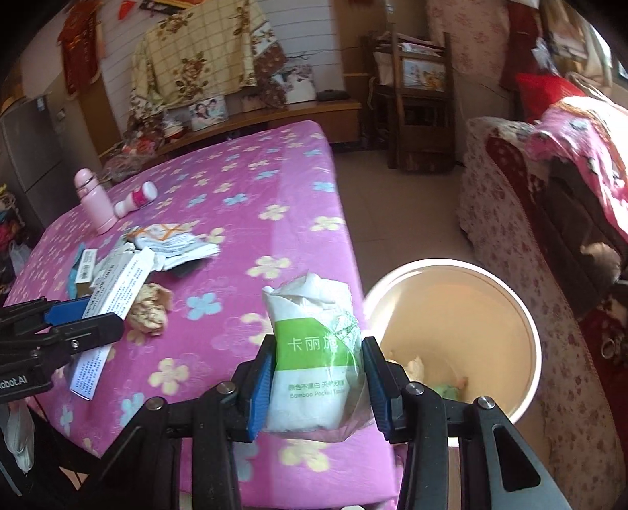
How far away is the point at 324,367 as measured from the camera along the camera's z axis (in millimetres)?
93

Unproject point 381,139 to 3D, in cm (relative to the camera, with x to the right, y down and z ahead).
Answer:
(46.7, -82.3, 155.9)

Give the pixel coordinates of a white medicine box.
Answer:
[111,289]

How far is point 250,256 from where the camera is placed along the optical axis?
27.5cm

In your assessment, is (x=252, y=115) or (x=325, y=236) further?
(x=252, y=115)

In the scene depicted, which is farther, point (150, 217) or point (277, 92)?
point (277, 92)

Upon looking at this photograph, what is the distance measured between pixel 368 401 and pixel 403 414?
0.092ft

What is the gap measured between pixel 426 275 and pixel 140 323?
373 millimetres

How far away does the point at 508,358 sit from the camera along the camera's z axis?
0.846 feet

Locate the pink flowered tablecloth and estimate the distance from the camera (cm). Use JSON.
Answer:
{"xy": [272, 185], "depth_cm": 40.2}

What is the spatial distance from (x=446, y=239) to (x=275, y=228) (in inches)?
31.82

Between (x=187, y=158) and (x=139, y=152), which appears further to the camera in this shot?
(x=139, y=152)

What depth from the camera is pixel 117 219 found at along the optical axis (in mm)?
452

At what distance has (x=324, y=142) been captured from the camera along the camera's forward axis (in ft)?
1.880

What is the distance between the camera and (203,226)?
1.120 ft

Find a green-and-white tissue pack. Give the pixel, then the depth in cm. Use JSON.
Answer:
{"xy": [313, 353], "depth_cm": 9.6}

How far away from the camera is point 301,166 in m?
0.446

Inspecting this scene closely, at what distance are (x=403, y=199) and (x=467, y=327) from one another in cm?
86.8

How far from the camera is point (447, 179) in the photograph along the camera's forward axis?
48.75 inches

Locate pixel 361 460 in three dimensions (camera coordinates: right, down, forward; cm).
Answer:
(3.1, 13.1, 11.6)
